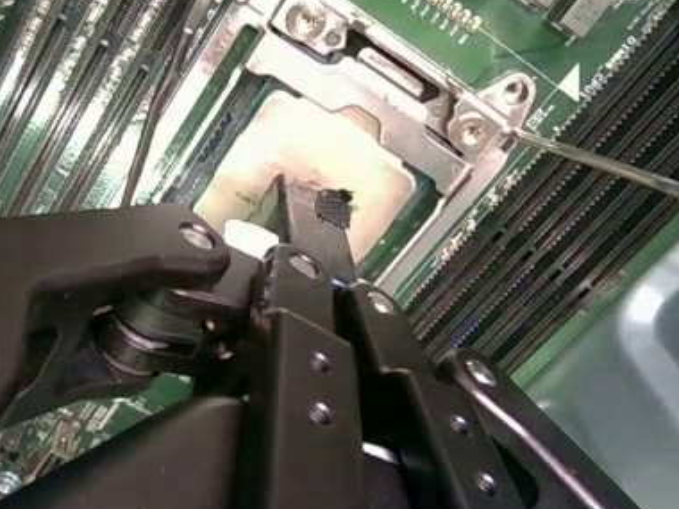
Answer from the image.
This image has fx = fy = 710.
<question>whether the surface at [495, 204] is farther from the viewer than the cover at [367, 41]
(Y/N)</question>
<answer>Y.</answer>
<question>Which of the thin lever at [653, 183] or the surface at [510, 218] is the shorter distance from the camera?</question>
<answer>The thin lever at [653, 183].</answer>
<question>Give the 3D distance separating the cover at [367, 41] and the surface at [143, 452]. [centimeters]</question>
<answer>11.3 centimetres.</answer>
<question>Camera distance of the surface at [392, 345], in centimeters?</question>
<answer>11.5 centimetres.</answer>
<question>How much larger is the depth of the surface at [340, 6] than that of the surface at [220, 474], in centimeters?</question>
<answer>7.7 centimetres.</answer>
<question>How much distance separates the camera from the surface at [143, 452], in centimeters?</question>
<answer>7.2 centimetres.</answer>
